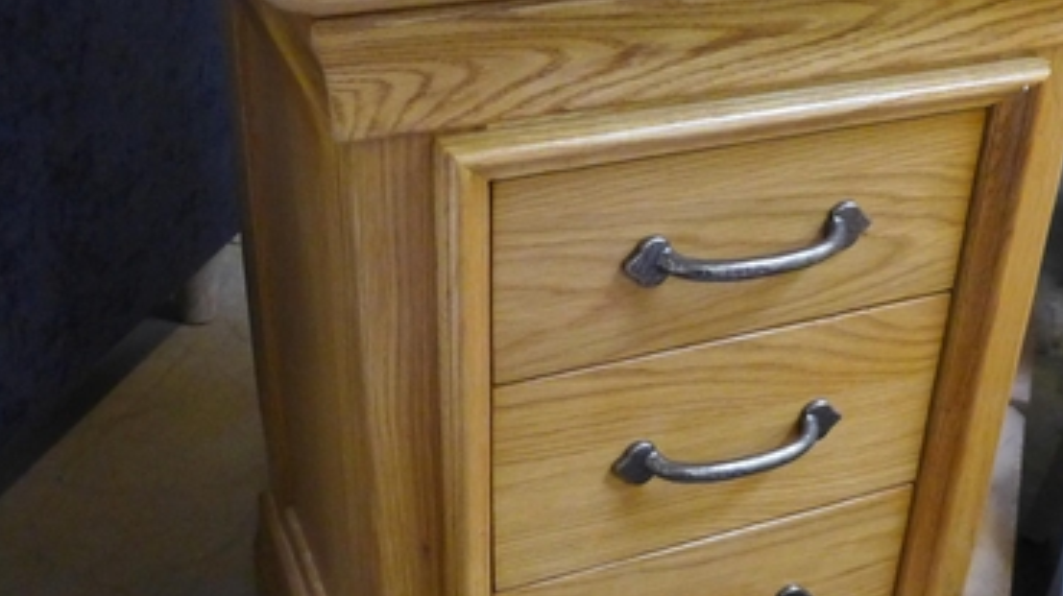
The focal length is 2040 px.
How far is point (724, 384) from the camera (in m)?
1.205
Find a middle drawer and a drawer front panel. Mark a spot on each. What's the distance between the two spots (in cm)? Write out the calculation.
Middle drawer: at (707, 427), depth ≈ 121.7 cm
Drawer front panel: at (721, 226), depth ≈ 114.7 cm
Gap across the image ≈ 11.8 cm
Depth gap = 121.7 - 114.7 = 7.0 cm
Distance = √(gap across the image² + depth gap²) = √(11.8² + 7.0²) = 13.7 cm
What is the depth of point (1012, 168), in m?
1.210
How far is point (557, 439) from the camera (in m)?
1.174
